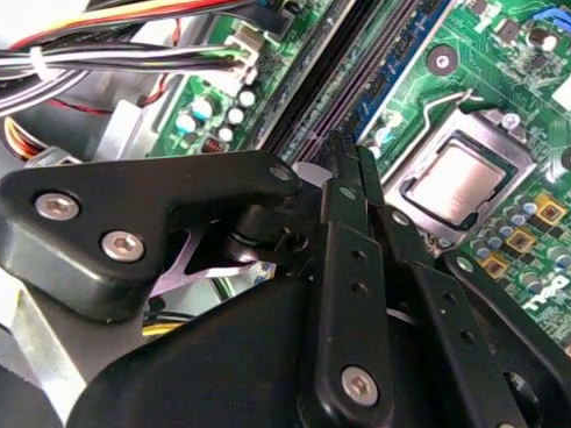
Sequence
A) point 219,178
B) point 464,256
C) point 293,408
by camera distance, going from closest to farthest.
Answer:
point 293,408 → point 219,178 → point 464,256

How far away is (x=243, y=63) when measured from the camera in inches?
6.25

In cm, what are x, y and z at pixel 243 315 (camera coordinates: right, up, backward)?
(-0.7, -1.7, -7.7)

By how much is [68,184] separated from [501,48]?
0.160 metres

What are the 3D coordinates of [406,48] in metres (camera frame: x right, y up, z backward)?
(0.046, 0.063, -0.169)

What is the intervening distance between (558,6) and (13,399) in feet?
0.934

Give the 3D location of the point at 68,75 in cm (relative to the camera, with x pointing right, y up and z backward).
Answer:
(-6.6, 4.2, -14.1)

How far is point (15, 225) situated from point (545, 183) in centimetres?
20.0

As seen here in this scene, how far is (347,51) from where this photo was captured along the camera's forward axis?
6.79 inches

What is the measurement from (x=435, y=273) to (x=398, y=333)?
1.8 centimetres

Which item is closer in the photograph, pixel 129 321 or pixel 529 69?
pixel 129 321

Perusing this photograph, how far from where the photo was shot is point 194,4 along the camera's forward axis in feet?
0.409

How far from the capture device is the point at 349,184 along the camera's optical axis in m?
0.131

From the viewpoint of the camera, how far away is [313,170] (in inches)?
5.77

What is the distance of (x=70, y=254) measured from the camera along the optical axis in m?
0.070

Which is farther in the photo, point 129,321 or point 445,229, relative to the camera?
point 445,229

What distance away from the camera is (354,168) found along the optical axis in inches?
5.86

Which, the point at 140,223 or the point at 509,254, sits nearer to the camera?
the point at 140,223

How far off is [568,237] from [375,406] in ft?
0.629

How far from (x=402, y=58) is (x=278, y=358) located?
13.5 cm

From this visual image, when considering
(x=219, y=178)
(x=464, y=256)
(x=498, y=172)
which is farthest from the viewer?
(x=498, y=172)

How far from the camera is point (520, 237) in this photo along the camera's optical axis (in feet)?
0.675

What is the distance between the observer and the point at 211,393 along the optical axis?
0.063 metres
